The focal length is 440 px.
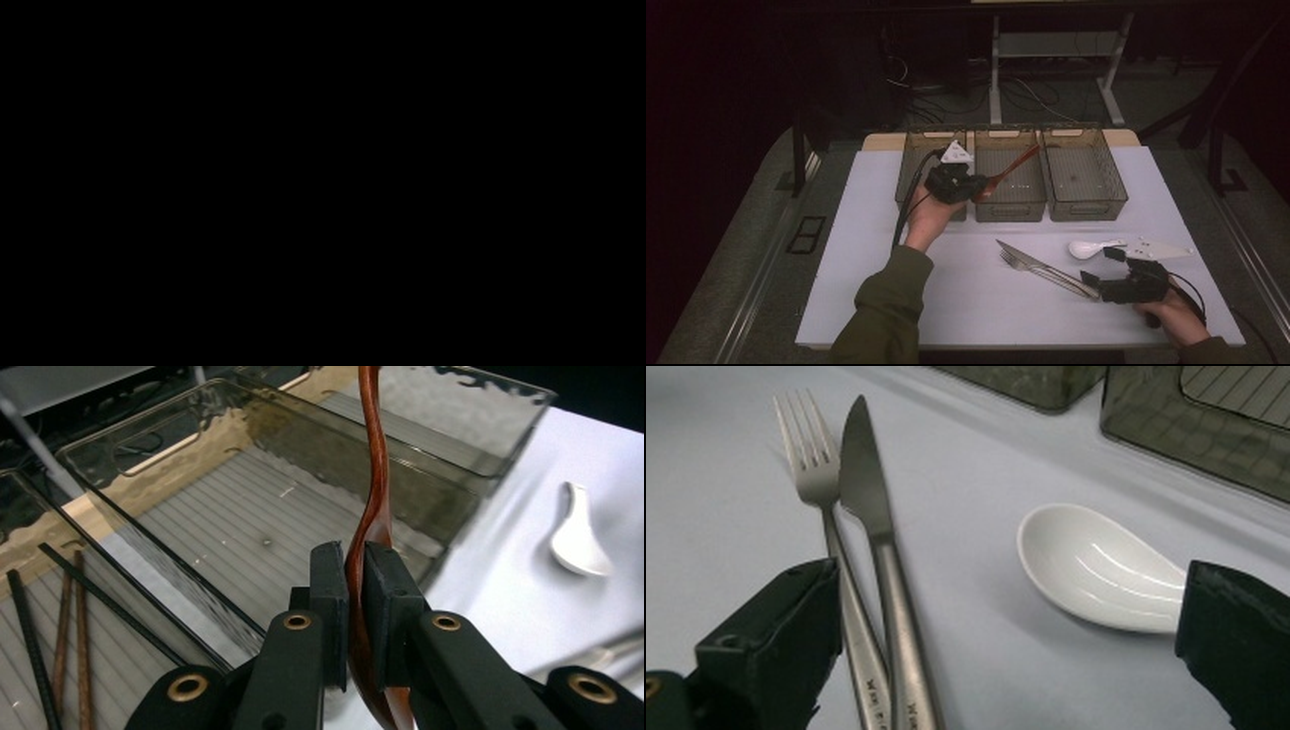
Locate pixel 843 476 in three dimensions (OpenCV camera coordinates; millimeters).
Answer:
(-58, -34, 205)

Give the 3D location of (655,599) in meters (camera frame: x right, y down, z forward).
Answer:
(-0.124, 0.020, 0.173)

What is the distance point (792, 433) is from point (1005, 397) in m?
0.118

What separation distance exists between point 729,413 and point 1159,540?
0.807 feet

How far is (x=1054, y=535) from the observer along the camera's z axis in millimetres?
154

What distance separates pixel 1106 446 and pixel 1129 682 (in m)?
0.116

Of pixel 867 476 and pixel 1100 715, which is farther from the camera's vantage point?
pixel 867 476

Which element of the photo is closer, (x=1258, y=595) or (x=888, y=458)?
(x=1258, y=595)

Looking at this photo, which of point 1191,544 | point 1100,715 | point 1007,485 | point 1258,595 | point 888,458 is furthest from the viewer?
point 888,458

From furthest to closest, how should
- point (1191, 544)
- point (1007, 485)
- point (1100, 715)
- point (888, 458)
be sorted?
point (888, 458) > point (1007, 485) > point (1191, 544) > point (1100, 715)

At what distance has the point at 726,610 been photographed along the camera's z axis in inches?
6.54

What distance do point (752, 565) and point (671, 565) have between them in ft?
0.122

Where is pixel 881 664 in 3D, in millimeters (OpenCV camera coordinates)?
(-28, 38, 143)

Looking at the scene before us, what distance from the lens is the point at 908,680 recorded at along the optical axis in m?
0.135

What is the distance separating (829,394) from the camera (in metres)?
0.262

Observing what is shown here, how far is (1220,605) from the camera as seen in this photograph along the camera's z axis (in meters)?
0.079

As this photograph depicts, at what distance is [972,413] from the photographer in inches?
9.23

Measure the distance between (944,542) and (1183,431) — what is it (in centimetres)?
10.9

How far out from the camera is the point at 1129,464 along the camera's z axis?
197 mm

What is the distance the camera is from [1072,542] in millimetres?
154

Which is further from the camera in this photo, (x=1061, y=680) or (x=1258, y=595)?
(x=1061, y=680)

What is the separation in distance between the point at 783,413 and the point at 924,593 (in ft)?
0.522

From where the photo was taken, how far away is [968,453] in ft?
0.695
